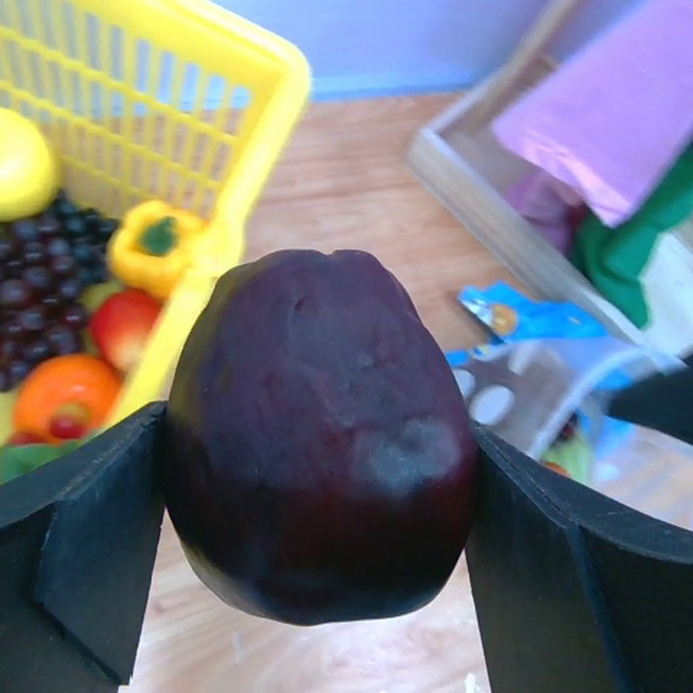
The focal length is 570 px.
gripper aperture needed for the dark purple fruit at 322,458 in centimetres? Leave out the unit.
6.5

What distance separates the red fruit at 123,324 from the dark purple fruit at 322,458 in centimetres? Leave out the unit.
35.2

What's the distance to the red fruit at 123,324 from the camera position in centimetres? Leave out the unit.
42.0

